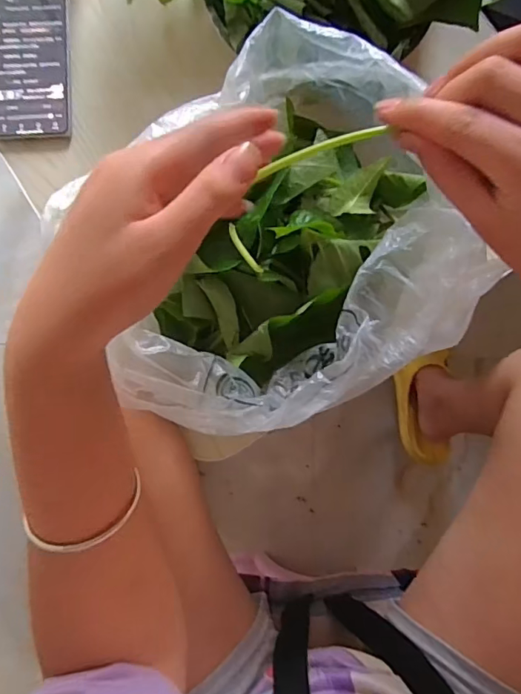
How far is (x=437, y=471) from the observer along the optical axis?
0.833 metres

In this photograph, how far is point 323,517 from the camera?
0.841 metres

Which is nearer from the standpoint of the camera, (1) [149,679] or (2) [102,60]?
(1) [149,679]

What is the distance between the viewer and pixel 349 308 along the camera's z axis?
12.48 inches

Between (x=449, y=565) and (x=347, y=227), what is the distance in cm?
31.2

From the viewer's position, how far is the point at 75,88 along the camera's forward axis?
469mm

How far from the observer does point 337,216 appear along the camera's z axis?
1.243 ft

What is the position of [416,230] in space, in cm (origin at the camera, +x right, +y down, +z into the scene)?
(10.2, -7.6, 31.9)

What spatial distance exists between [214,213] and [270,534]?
2.404 feet

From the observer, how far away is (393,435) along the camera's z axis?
0.851m

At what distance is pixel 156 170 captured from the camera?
204mm

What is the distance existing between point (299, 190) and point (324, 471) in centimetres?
59.3

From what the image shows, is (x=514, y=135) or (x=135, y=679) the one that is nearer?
(x=514, y=135)

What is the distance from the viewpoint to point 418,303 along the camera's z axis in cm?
32.2

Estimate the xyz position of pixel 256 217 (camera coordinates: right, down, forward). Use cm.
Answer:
(-0.3, -9.1, 34.4)

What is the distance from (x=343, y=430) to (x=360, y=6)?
2.074ft

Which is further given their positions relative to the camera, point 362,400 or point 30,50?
point 362,400

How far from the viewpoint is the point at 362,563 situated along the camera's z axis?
82.8cm

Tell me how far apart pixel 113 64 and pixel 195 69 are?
80mm

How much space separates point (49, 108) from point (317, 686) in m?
0.563

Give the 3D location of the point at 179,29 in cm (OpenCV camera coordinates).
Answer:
(-8.0, -31.4, 48.0)

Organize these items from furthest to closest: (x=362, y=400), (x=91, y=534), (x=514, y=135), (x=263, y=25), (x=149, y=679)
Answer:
(x=362, y=400)
(x=263, y=25)
(x=149, y=679)
(x=91, y=534)
(x=514, y=135)

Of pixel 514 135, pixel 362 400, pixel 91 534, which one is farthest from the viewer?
pixel 362 400
